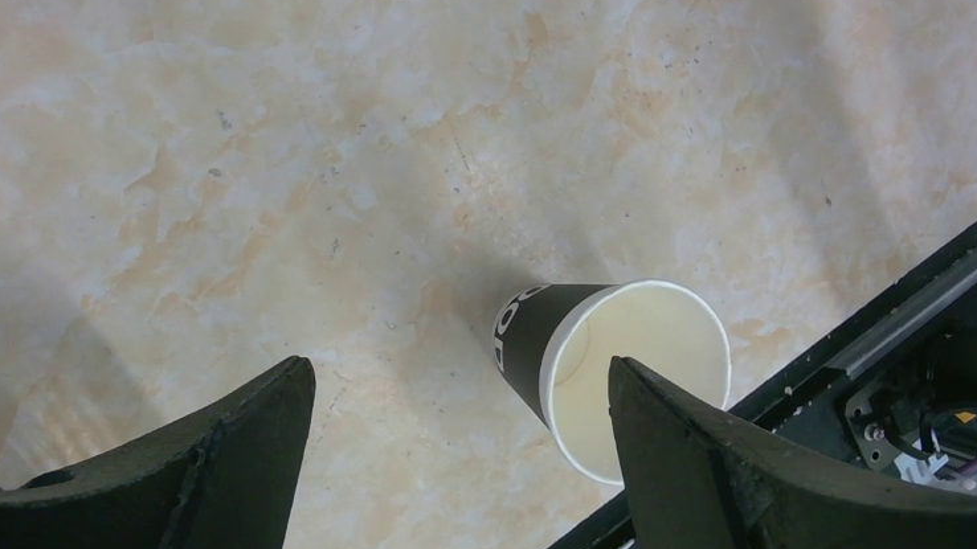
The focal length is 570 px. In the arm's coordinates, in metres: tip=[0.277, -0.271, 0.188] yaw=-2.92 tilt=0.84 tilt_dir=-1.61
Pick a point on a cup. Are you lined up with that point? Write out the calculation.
Cup: pixel (568, 326)
Where the gripper would land if it went straight down: (373, 314)
Offset right in the image ~ 0.064 m
Offset up in the image ~ 0.003 m
Image right, in the arm's axes = (cos(yaw), sin(yaw)) = (cos(-2.92), sin(-2.92)) = (-0.976, -0.220)
Image up, in the arm's axes = (-sin(yaw), cos(yaw)) = (0.220, -0.976)
Move = offset right * image right + offset up * image up = 0.064 * (-0.976, -0.220) + 0.003 * (0.220, -0.976) = (-0.062, -0.017) m
Target = tip + move = (0.277, -0.271) + (-0.062, -0.017) = (0.215, -0.288) m
Distance to move = sqrt((-0.062)**2 + (-0.017)**2) = 0.064 m
Lined up (within 0.02 m)? 0.064 >= 0.02, so no
